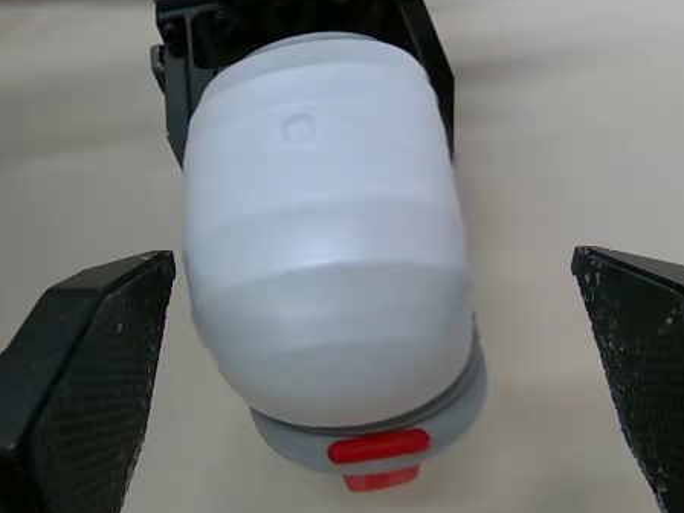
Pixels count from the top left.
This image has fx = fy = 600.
3D distance between point (254,263) and point (330,136): 2.6 cm
camera range to point (241,182): 10.1 cm
distance from camera to point (254,263): 9.4 cm
range to point (330,136): 10.2 cm
